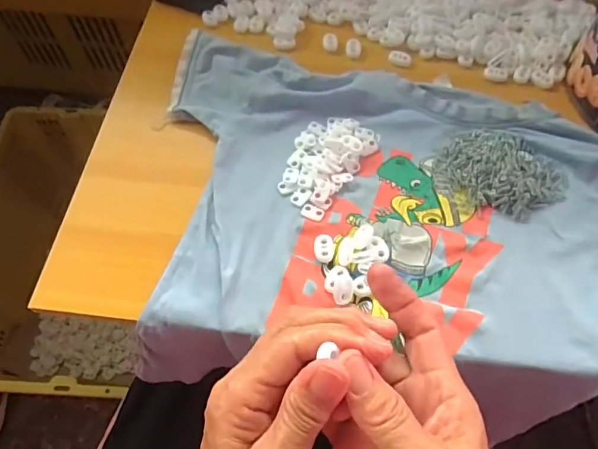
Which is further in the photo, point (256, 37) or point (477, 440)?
point (256, 37)

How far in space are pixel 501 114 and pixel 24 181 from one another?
0.76 metres

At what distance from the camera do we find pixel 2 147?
29.65 inches

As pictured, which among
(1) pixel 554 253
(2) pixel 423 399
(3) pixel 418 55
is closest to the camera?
(2) pixel 423 399

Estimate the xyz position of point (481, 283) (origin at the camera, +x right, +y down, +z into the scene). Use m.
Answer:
(0.138, 0.045, 0.345)

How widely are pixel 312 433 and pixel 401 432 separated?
40 millimetres

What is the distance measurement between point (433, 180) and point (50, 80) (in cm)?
105.0

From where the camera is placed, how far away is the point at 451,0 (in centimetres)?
47.9

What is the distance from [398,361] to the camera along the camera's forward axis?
24.7 cm

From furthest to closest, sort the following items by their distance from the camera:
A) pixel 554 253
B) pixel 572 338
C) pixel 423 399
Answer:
1. pixel 554 253
2. pixel 572 338
3. pixel 423 399

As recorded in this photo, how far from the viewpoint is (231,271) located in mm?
349

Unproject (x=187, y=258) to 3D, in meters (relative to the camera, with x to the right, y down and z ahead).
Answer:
(-0.087, 0.026, 0.356)

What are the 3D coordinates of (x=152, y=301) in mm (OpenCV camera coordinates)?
(-109, 57, 337)

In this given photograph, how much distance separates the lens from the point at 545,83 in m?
0.44

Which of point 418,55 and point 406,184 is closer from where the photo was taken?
point 406,184

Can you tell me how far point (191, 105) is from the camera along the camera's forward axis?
0.42m

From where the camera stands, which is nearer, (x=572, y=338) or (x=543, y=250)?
(x=572, y=338)

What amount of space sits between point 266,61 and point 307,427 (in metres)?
0.35

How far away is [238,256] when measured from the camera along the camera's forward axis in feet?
1.17

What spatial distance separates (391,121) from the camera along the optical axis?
0.42 metres

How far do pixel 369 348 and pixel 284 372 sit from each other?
0.04m

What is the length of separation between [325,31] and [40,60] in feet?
2.80

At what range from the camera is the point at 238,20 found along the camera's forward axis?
0.48 meters
